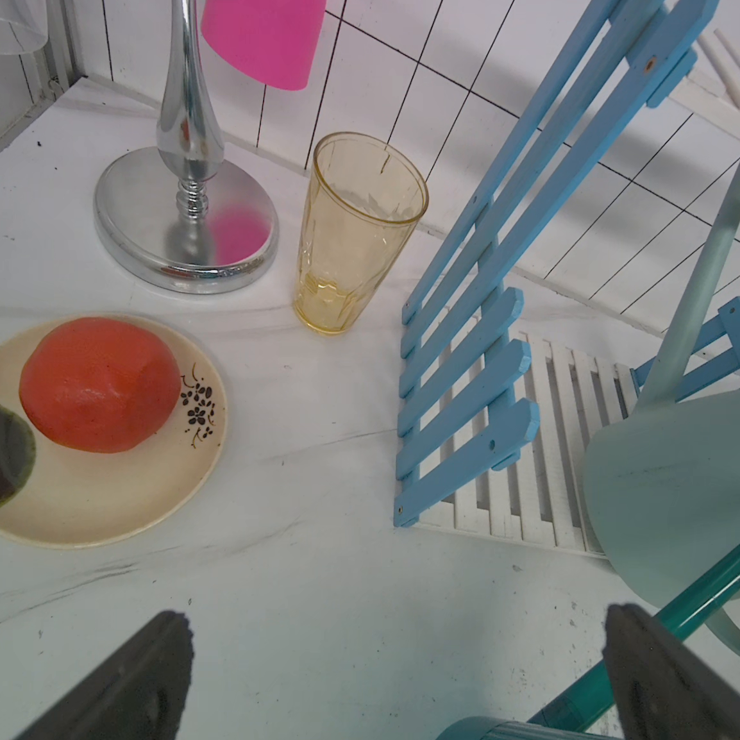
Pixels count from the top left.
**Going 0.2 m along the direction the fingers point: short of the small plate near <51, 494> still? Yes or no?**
no

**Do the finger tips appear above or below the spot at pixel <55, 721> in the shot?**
above

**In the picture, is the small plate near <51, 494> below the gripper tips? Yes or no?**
no

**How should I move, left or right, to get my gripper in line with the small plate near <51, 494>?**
left

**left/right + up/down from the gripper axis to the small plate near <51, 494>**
0.194 m to the left, then 0.084 m down

